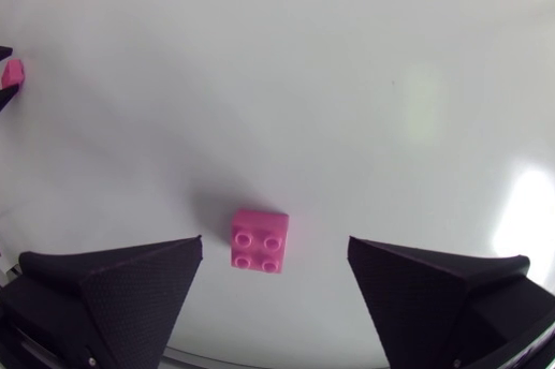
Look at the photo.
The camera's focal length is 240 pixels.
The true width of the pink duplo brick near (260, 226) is 2.9 cm.
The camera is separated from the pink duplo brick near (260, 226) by 13.5 cm.
